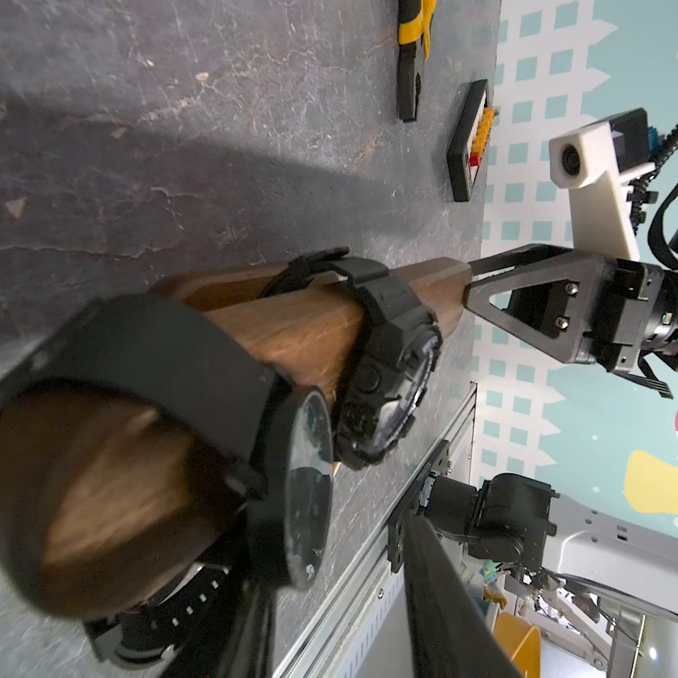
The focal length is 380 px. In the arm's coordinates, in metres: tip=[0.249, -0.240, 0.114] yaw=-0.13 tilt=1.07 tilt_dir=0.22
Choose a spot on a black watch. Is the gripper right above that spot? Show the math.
Black watch: at (383, 391)
Where the gripper would land: (115, 447)
Gap right in the picture: about 0.026 m
Gap up in the picture: about 0.030 m
Picture right, in the arm's axes = (cos(yaw), sin(yaw)) = (cos(-0.13), sin(-0.13)) = (0.992, -0.130)
Picture up, in the arm's axes = (-sin(yaw), cos(yaw)) = (0.130, 0.992)
Move = gap right * picture right + gap up * picture up = 0.026 * (0.992, -0.130) + 0.030 * (0.130, 0.992) = (0.030, 0.026) m
Goal = tip + move = (0.249, -0.240) + (0.030, 0.026) = (0.279, -0.214) m
Length of the move = sqrt(0.030^2 + 0.026^2) = 0.040 m
Lined up (within 0.02 m)? 0.040 >= 0.02, so no
